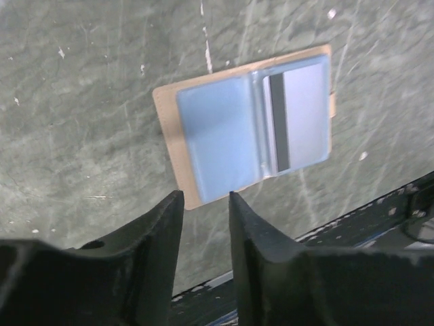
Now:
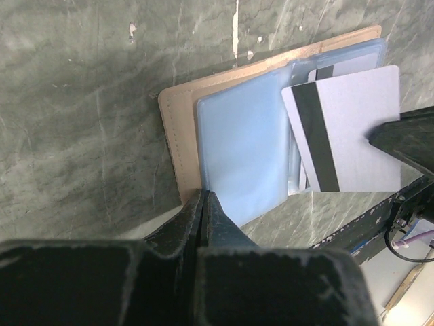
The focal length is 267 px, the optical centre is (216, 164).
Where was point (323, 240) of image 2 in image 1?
[326, 225]
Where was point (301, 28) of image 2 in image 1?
[260, 51]
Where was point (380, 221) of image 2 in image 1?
[395, 212]
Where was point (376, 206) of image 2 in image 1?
[385, 196]
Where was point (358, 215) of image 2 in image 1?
[363, 203]
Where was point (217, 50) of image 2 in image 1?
[197, 73]
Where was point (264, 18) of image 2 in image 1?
[228, 49]
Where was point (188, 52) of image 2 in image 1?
[178, 76]
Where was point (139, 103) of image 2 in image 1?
[150, 109]
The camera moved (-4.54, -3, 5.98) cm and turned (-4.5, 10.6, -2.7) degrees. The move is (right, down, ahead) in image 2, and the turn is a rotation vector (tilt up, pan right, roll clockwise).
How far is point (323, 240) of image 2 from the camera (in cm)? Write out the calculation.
In image 1: (326, 225)
Lens distortion: small
Without the rotation = (326, 225) rotated by (4.5, -10.6, 2.7) degrees = (268, 204)
Parallax in x = 268 - 323 = -55 px
Pixels from centre = 268 - 216 = 52 px
Depth = (focal length · move right - pixels from centre · move ahead) / parallax = (267 · (-4.54) - 52 · 5.98) / (-55) = (-1212.18 - 310.96) / (-55) = -1523.14 / (-55) = 27.7 cm
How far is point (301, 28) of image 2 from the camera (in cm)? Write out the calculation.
In image 1: (260, 51)
Lens distortion: small
Without the rotation = (260, 51) rotated by (4.5, -10.6, 2.7) degrees = (217, 28)
Parallax in x = 217 - 301 = -84 px
Pixels from centre = 217 - 216 = 1 px
Depth = (focal length · move right - pixels from centre · move ahead) / parallax = (267 · (-4.54) - 1 · 5.98) / (-84) = (-1212.18 - 5.98) / (-84) = -1218.16 / (-84) = 14.5 cm
